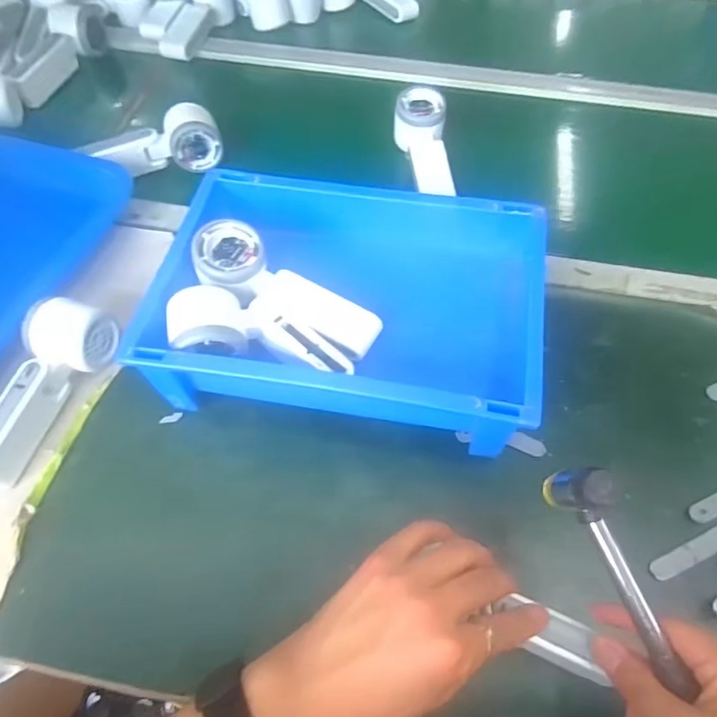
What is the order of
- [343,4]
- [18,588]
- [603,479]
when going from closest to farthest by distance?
1. [603,479]
2. [18,588]
3. [343,4]

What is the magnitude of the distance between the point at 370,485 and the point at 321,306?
0.507ft

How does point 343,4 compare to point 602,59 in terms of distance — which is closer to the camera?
point 343,4

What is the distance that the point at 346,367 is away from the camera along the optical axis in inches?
14.97

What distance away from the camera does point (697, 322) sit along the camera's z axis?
0.466 metres

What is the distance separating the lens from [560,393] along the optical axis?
43.9 cm

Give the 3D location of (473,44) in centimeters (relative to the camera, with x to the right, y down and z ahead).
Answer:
(22.8, -61.5, 103.0)

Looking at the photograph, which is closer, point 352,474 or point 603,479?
point 603,479

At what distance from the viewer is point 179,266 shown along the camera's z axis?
0.425 metres

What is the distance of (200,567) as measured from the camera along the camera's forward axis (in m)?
0.395

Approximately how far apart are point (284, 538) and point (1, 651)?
0.205 m

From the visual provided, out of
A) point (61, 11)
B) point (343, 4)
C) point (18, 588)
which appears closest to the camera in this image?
point (18, 588)

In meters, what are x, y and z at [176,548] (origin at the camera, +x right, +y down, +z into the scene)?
(-0.143, 0.151, 0.397)

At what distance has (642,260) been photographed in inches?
42.08

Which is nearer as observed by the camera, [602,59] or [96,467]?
[96,467]

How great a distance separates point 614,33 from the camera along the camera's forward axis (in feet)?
3.299

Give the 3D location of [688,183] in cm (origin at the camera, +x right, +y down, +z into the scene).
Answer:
(64.2, -33.8, 97.4)

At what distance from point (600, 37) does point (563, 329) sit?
852mm

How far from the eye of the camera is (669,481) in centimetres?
39.0

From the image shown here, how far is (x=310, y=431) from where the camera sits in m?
0.427

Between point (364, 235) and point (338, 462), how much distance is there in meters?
0.208

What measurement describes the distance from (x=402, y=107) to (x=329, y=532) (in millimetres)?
485

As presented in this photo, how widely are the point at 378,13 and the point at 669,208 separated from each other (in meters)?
0.663
